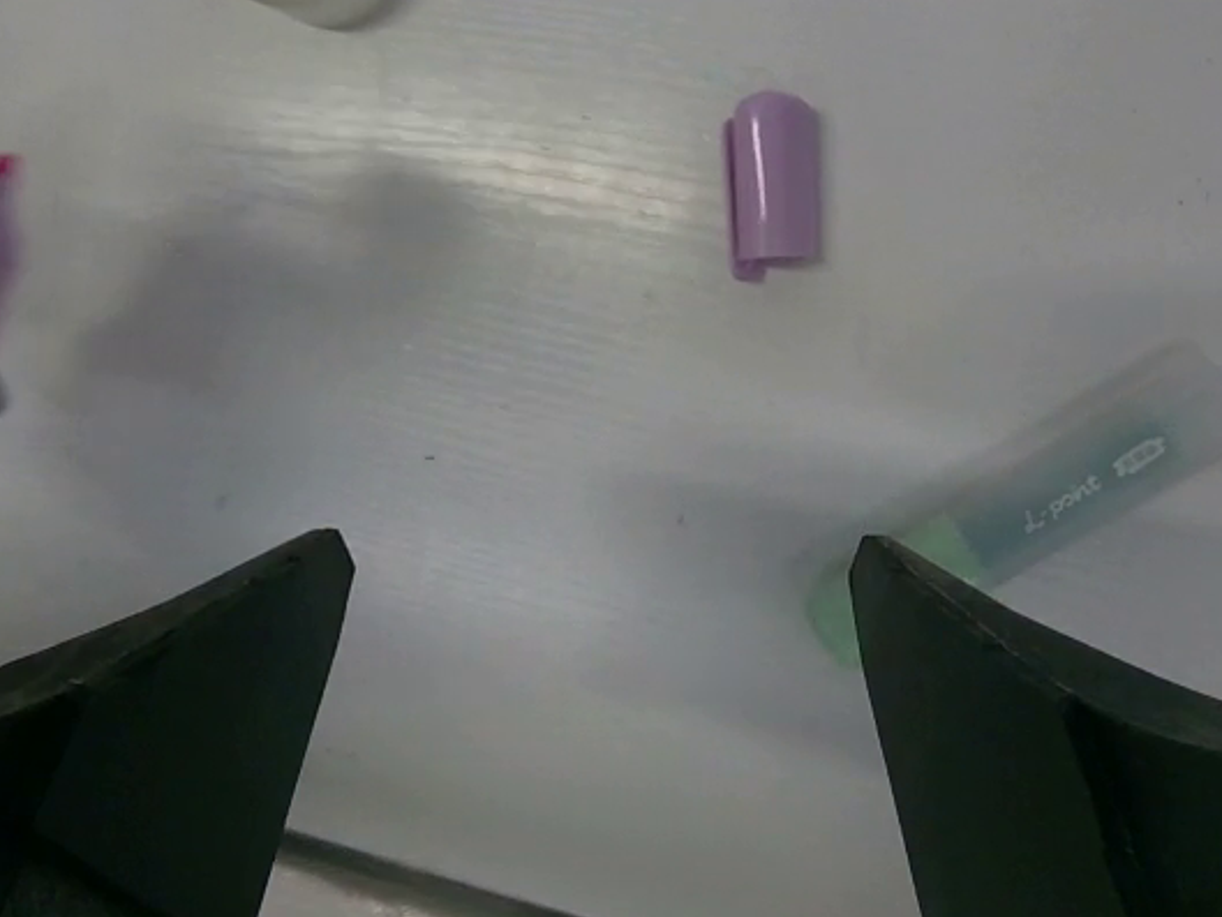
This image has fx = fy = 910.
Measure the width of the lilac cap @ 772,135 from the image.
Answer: 2 cm
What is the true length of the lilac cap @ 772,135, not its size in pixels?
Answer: 4 cm
